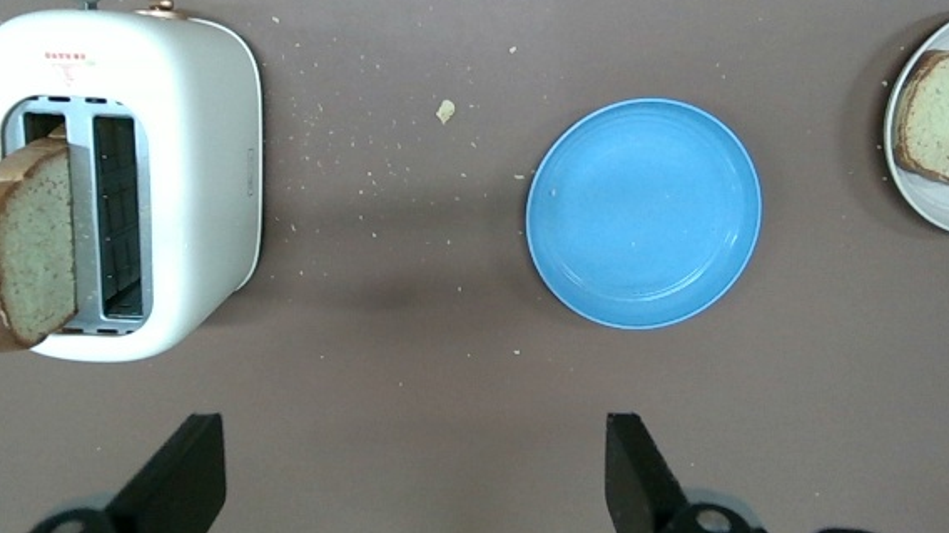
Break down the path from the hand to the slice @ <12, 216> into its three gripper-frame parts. Roughly 22.4 centimeters to the left, 2.9 centimeters up and 17.5 centimeters forward.
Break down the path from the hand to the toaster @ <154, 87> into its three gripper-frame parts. Roughly 17.0 centimeters to the left, 9.9 centimeters up and 22.6 centimeters forward.
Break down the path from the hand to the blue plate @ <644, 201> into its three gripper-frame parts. Roughly 17.0 centimeters to the right, 1.2 centimeters up and 39.7 centimeters forward.
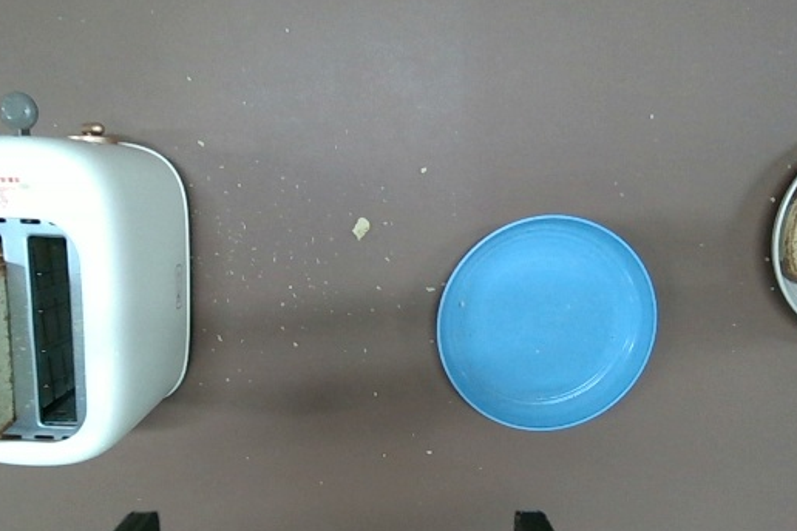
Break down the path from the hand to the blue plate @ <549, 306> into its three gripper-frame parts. Roughly 16.8 centimeters to the right, 2.1 centimeters up and 39.0 centimeters forward.
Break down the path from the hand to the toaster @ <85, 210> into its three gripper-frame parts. Roughly 17.3 centimeters to the left, 9.9 centimeters up and 22.0 centimeters forward.
